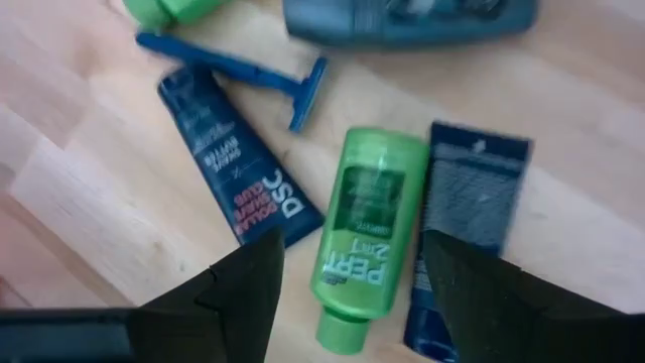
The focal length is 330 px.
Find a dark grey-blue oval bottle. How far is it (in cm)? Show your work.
Position in the image: (409, 18)
Edges: (286, 24), (531, 24)
Size in pixels = 531 - 286 = 245 px
Real size ~ 10.5 cm
Depth = focal length * real size / size in pixels = 330 * 10.5 / 245 = 14.1 cm
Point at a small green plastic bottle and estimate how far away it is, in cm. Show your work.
Position in the image: (364, 231)
Edges: (323, 232), (406, 252)
Size in pixels = sqrt((406 - 323)**2 + (252 - 232)**2) = 85 px
Real size ~ 3.7 cm
Depth = focal length * real size / size in pixels = 330 * 3.7 / 85 = 14.4 cm
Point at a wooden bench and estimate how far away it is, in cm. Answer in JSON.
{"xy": [82, 192], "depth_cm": 19.6}
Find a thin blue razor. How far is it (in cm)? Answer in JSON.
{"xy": [247, 74], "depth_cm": 16.3}
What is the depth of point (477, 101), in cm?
15.9
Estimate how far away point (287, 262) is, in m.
0.170
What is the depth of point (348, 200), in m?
0.141
